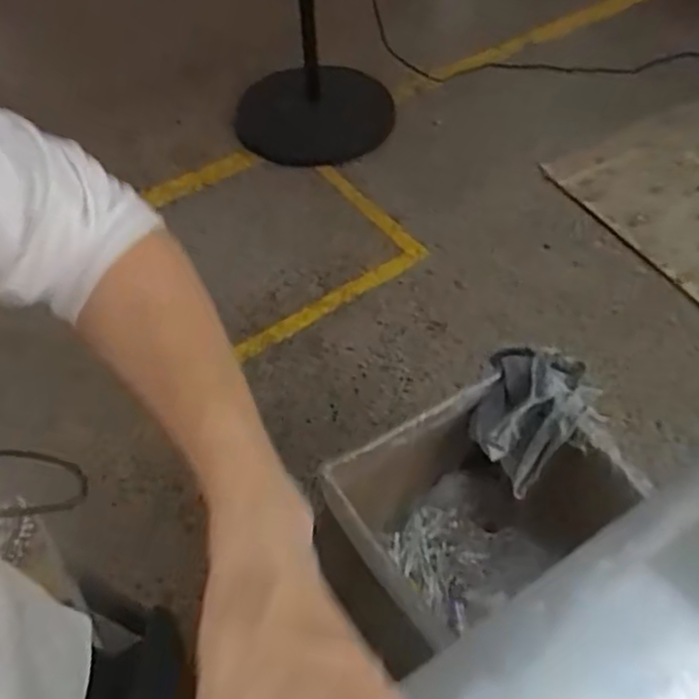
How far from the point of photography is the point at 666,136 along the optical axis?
6.181 feet

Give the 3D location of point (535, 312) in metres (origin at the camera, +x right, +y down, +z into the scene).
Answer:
(0.440, -0.088, 1.580)

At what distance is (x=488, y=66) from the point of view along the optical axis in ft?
7.060

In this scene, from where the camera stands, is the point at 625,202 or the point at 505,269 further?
the point at 625,202

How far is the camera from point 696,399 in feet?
4.560

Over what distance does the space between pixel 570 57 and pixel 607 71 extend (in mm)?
124

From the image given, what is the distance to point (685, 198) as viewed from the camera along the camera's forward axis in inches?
69.46

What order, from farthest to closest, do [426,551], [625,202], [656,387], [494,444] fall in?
1. [625,202]
2. [656,387]
3. [426,551]
4. [494,444]

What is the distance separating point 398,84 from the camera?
2058mm

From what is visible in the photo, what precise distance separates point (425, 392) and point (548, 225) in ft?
1.938

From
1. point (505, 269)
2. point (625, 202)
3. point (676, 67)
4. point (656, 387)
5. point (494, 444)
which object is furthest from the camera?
point (676, 67)

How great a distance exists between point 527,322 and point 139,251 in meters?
1.332

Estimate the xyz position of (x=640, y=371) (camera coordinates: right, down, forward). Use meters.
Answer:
(0.630, 0.048, 1.447)

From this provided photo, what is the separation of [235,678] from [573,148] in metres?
1.917

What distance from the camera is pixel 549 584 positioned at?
1.333 feet

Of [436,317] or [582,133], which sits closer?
[436,317]

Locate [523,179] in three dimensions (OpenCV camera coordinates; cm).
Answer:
(48.8, -47.7, 187.2)

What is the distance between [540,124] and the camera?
79.14 inches

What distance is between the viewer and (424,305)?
4.902ft

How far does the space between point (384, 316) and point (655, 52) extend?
54.22 inches

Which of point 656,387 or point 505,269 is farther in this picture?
point 505,269

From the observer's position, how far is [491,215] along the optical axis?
1764mm

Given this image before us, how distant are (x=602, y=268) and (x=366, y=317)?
578 millimetres
